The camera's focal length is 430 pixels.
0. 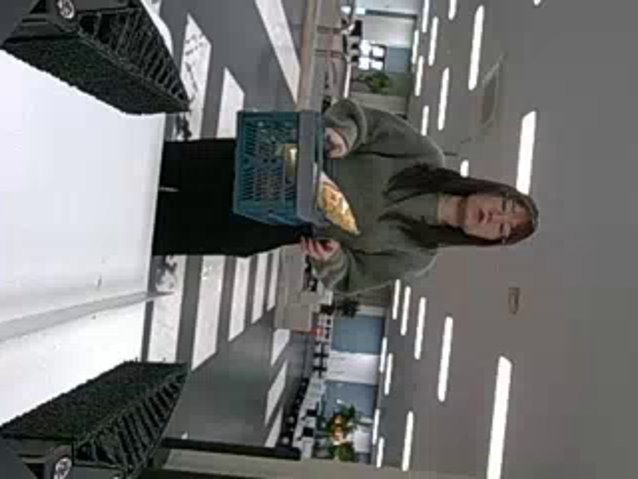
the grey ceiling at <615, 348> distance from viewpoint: 2.47 meters
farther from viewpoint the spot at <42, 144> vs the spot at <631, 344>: the spot at <631, 344>
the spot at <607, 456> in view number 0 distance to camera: 2.43 meters
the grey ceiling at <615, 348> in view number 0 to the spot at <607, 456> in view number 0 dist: 0.64 meters
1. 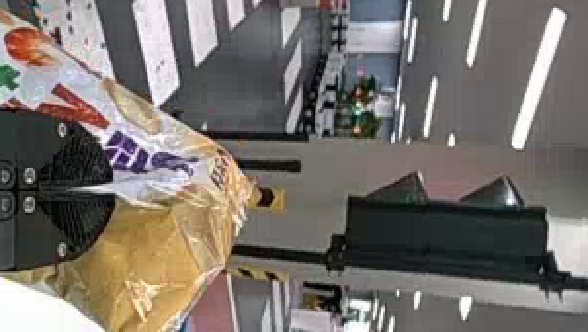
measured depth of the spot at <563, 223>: 2.32 meters
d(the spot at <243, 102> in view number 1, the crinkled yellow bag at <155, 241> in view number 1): 4.39 meters
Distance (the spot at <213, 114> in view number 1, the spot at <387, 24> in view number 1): 11.76 meters
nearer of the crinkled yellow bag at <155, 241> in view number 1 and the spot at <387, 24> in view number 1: the crinkled yellow bag at <155, 241> in view number 1
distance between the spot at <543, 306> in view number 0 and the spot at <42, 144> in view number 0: 3.72 meters
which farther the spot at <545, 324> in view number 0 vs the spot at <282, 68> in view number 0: the spot at <282, 68> in view number 0
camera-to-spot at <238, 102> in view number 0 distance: 3.62 meters
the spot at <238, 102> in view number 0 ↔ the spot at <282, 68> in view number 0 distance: 1.80 meters
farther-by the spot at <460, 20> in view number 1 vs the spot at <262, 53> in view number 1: 1.78 meters
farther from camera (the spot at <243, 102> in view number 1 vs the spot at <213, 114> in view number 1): the spot at <243, 102> in view number 1
